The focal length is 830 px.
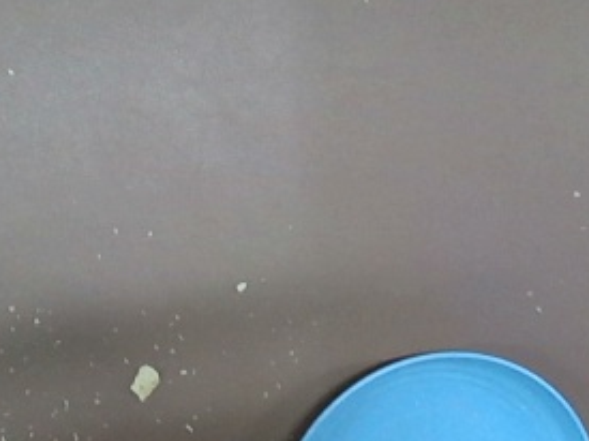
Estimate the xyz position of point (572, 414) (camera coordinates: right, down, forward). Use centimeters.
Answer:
(16.2, 11.3, 47.9)

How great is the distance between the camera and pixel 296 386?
0.471 m

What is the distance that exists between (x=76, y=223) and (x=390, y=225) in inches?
6.91

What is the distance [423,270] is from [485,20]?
0.145 m

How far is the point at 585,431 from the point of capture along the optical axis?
509mm

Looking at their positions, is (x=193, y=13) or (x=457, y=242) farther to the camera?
(x=457, y=242)

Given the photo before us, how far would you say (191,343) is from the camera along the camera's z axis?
0.459 meters

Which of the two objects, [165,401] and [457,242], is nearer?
[165,401]

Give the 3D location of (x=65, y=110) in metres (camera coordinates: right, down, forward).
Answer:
(-0.121, -0.057, 0.441)

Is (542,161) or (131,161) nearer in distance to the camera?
(131,161)

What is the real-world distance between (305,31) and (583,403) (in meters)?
0.279

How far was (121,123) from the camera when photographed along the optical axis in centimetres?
44.7

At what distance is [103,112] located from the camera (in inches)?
17.53

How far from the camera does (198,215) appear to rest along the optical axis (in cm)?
45.7

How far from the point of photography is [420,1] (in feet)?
1.566

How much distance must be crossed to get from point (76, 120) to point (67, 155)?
0.019 meters

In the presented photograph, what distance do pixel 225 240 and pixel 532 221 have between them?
181 millimetres

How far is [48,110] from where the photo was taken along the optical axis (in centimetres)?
43.9

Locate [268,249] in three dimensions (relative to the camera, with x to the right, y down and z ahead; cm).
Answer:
(-1.5, 1.7, 46.5)

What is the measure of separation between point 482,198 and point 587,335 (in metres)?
0.109

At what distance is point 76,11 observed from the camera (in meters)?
0.441
